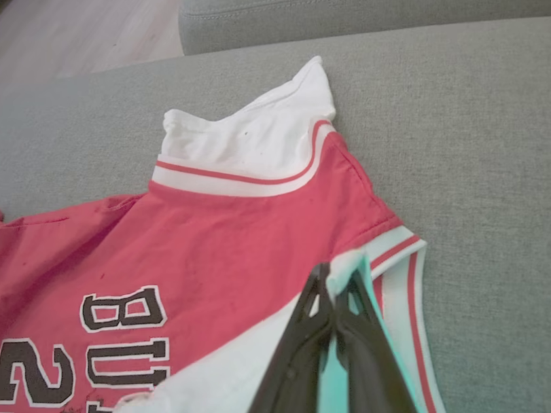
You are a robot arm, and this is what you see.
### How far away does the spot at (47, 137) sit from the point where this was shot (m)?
0.389 meters

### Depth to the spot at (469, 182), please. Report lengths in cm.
18.2 centimeters

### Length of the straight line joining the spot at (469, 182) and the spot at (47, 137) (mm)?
406 millimeters

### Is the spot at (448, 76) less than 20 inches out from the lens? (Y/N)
Y

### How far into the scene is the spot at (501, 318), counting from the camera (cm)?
14.1 centimeters

